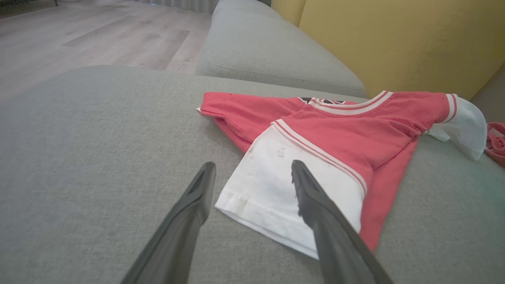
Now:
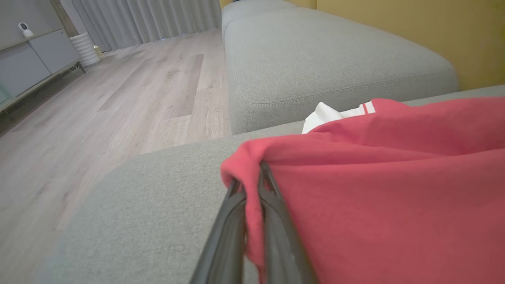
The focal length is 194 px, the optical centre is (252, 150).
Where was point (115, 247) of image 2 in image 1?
[79, 93]
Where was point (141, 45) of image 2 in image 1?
[128, 2]
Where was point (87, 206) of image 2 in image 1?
[57, 76]
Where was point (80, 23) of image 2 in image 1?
out of view
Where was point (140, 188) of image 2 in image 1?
[105, 74]
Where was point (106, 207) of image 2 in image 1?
[74, 77]
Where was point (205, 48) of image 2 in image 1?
[193, 27]
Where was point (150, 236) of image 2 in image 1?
[108, 92]
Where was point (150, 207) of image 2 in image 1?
[111, 82]
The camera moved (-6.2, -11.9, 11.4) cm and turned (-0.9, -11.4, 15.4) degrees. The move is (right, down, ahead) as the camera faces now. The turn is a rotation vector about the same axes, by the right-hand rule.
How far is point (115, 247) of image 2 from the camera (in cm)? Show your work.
Match in image 1: (79, 93)
Lens distortion: too large to triangulate
Depth ≈ 18.4 cm
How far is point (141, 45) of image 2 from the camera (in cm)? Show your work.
Match in image 1: (128, 2)
Lens distortion: too large to triangulate
Depth ≈ 289.8 cm
